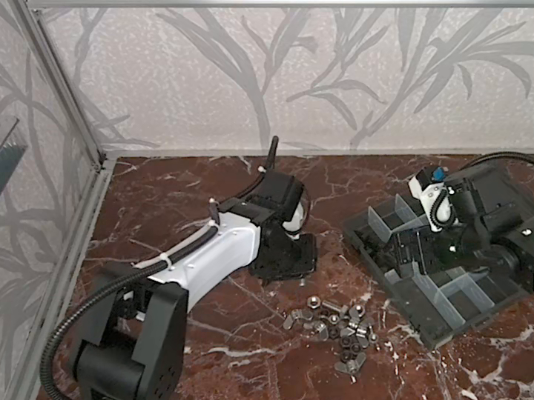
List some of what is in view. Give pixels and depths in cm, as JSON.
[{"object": "pile of screws and nuts", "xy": [345, 325], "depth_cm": 96.1}]
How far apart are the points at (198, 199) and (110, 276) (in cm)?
64.1
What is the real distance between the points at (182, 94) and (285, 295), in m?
0.487
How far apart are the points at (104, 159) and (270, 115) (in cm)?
40.4
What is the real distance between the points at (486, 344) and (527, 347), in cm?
7.2
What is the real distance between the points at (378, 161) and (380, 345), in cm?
45.3
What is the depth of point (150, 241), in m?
1.093
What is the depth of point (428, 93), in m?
1.167
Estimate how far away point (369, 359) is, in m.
0.925
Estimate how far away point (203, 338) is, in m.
0.947
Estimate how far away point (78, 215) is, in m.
1.193
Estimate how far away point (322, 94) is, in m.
1.163
